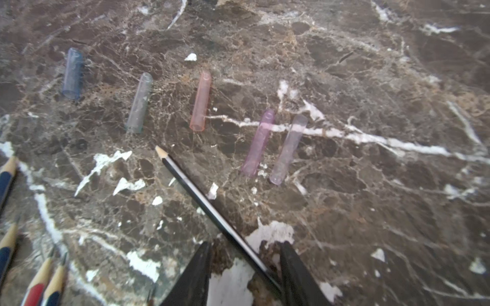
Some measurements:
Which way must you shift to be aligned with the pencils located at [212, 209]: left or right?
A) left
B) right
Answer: A
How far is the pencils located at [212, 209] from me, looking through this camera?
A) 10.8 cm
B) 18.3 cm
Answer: A
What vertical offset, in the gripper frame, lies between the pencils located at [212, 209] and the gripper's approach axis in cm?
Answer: 1.0 cm up
